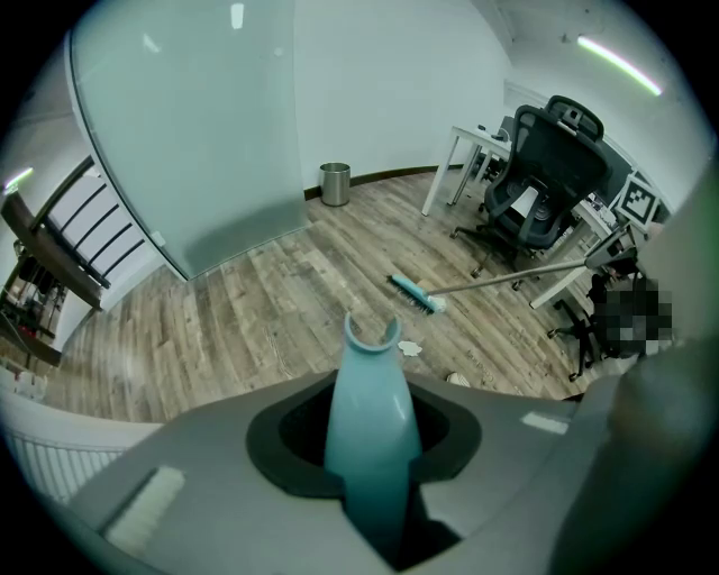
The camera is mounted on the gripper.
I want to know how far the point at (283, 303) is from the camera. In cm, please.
79.5 cm
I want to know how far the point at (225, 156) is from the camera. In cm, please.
54.1 cm
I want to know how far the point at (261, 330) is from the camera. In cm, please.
70.8 cm
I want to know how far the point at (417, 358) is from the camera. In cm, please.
70.3 cm
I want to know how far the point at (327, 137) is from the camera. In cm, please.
102.7 cm
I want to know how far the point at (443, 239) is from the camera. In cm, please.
119.1 cm
